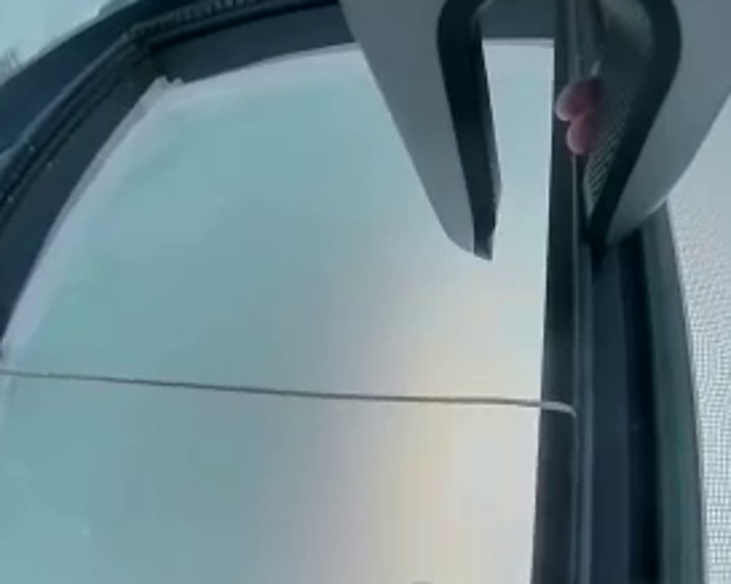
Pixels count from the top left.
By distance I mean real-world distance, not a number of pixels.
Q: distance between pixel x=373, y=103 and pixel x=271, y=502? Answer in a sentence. The vector from pixel x=373, y=103 to pixel x=271, y=502 has a length of 12.4 inches.
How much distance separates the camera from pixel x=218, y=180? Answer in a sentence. In camera coordinates, pixel x=218, y=180 has a depth of 13.7 inches.
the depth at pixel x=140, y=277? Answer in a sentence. In camera coordinates, pixel x=140, y=277 has a depth of 12.1 inches.
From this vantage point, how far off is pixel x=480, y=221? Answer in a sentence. Pixel x=480, y=221 lies at roughly 5.2 inches from the camera.
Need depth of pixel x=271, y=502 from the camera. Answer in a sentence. The distance from the camera to pixel x=271, y=502 is 7.2 inches.
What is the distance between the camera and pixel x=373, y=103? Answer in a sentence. From the lens, pixel x=373, y=103 is about 14.0 inches away.
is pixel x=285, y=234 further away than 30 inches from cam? No.
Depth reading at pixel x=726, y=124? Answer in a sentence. The depth at pixel x=726, y=124 is 9.9 inches.
